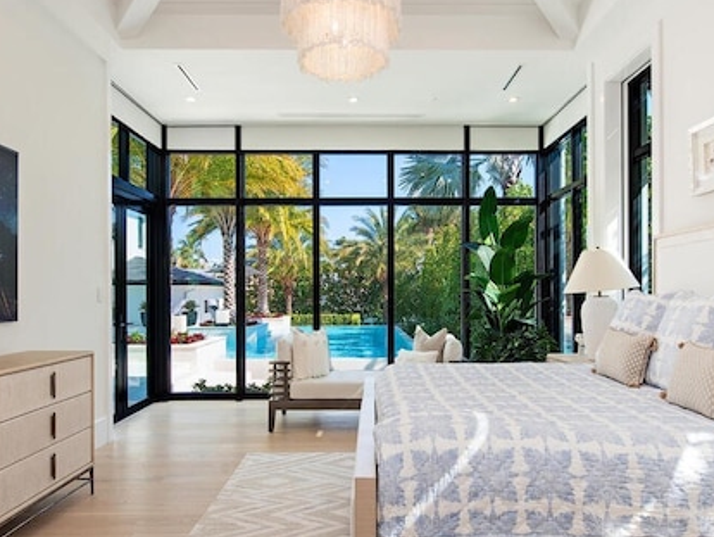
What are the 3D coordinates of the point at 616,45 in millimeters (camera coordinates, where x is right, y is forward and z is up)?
(1888, 4607, 1612)

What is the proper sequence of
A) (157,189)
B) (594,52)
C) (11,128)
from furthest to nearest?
(157,189)
(594,52)
(11,128)

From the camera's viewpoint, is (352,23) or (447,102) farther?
(447,102)

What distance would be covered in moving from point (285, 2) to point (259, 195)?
402 centimetres

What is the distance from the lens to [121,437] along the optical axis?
5145 millimetres

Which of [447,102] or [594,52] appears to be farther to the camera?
[447,102]

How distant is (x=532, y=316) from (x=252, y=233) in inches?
125

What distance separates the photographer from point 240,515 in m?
3.24

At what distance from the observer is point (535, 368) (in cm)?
354

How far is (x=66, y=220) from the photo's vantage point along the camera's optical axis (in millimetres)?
4443

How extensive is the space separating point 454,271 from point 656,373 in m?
4.29

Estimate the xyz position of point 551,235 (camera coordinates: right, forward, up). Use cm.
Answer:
(209, 674, 35)

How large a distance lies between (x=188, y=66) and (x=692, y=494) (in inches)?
191

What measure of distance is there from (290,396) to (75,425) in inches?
88.6

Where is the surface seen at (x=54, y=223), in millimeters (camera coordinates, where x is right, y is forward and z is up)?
(-2016, 4262, 294)

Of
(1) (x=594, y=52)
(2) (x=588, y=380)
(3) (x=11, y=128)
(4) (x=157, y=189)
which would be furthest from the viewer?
(4) (x=157, y=189)

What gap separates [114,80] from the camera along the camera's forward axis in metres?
5.60

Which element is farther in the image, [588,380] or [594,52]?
[594,52]

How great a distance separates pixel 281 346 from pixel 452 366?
2.27 meters

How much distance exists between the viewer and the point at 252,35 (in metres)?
4.92

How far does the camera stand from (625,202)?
479 centimetres

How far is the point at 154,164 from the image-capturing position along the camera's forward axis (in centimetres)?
688

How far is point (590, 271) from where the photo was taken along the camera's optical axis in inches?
163
